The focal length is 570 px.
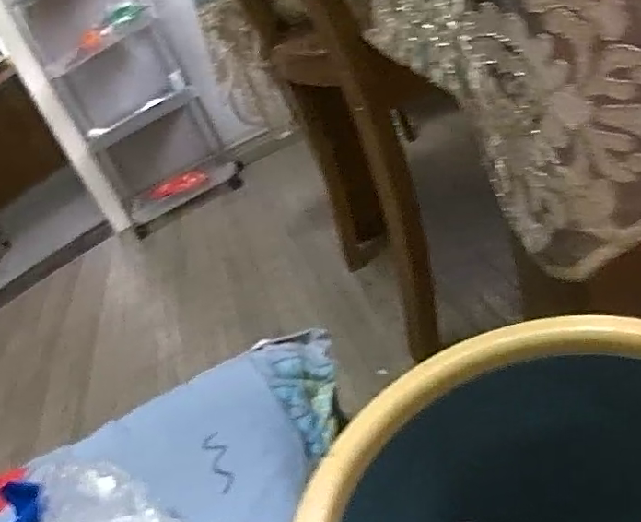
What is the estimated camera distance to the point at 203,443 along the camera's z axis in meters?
0.370

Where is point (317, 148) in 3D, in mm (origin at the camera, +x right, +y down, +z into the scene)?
(-5, -183, 905)

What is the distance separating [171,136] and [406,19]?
1.400 m

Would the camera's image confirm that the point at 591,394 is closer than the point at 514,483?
Yes

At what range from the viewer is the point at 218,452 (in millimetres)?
356

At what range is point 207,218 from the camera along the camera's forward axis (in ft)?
4.962

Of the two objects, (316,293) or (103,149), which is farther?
(103,149)

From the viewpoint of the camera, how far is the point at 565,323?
0.983 feet

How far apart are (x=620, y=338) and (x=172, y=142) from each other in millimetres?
1567

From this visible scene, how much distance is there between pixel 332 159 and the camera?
90.6cm

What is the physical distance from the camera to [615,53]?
22.2 centimetres

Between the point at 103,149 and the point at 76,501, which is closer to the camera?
the point at 76,501

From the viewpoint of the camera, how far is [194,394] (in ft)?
1.396

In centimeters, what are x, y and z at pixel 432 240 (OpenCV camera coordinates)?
(19.2, -4.0, 97.5)

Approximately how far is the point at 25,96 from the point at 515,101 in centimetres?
358.8

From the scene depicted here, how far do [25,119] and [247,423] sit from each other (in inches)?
137.03

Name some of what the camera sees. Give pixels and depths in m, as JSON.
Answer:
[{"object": "bin", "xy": [577, 383], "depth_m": 0.299}]

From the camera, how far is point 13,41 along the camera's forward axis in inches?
56.03
